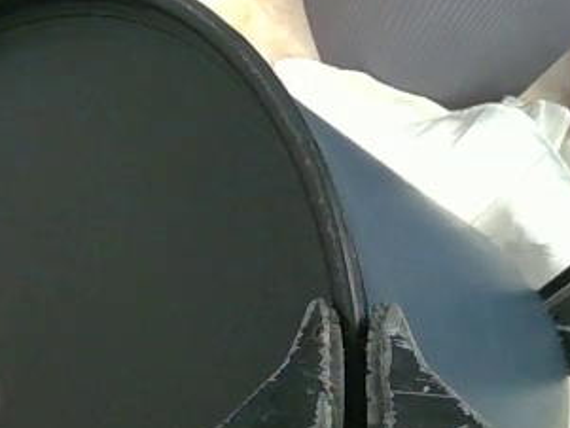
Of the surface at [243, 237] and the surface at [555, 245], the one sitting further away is the surface at [555, 245].
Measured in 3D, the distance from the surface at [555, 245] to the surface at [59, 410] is 39.7 cm.
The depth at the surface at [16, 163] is 20.8 cm.
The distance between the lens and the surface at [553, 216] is 50.4 cm.
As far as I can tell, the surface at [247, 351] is 16.2 cm from the camera.
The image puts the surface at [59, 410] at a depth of 18.8 cm.
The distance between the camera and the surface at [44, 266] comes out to 19.7 cm.
